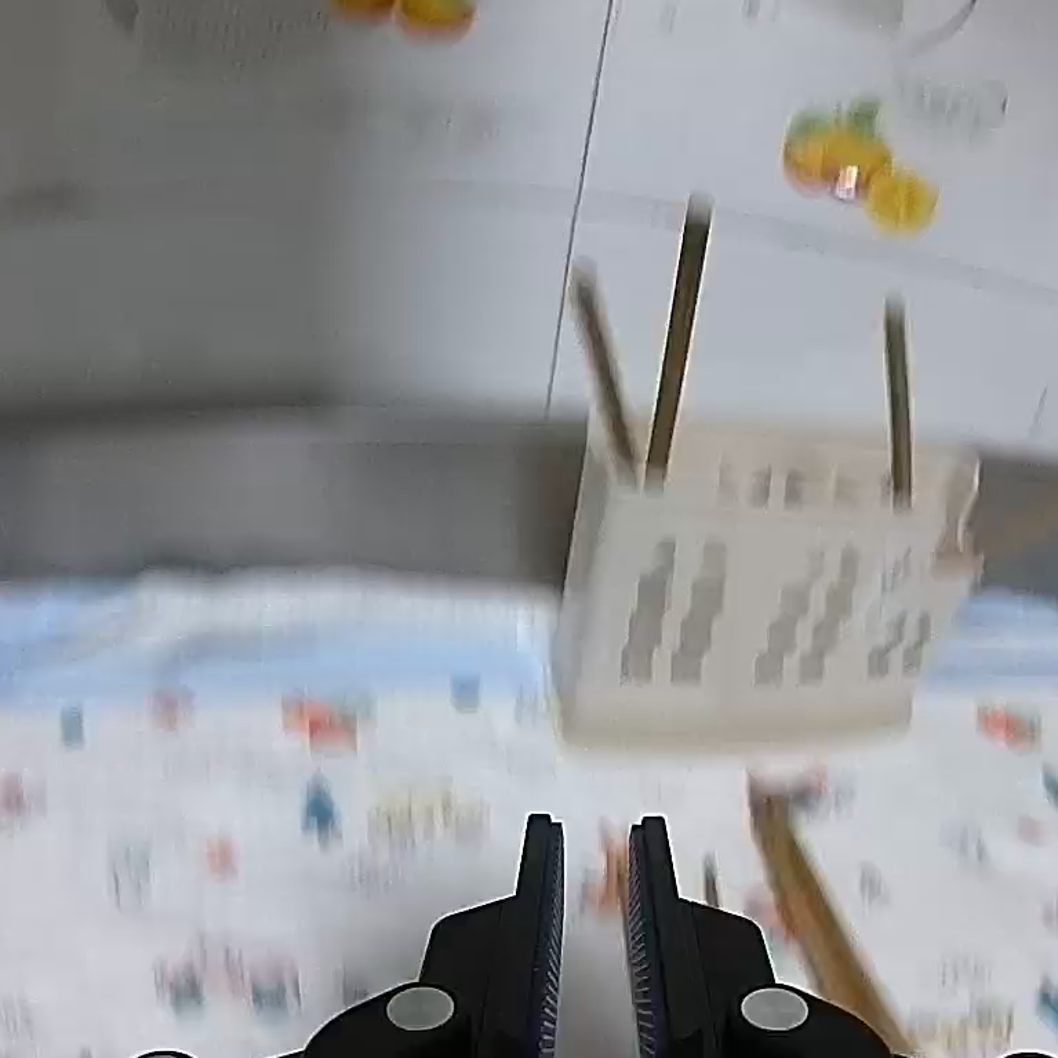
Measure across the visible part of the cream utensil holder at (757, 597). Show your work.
Physical size ≈ 15.0 cm
Edges: (757, 745), (771, 430)
Apparent size = √((771 − 757)² + (745 − 430)²) = 315 px
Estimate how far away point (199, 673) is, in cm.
39.0
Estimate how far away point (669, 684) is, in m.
0.376
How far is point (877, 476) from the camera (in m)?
0.399
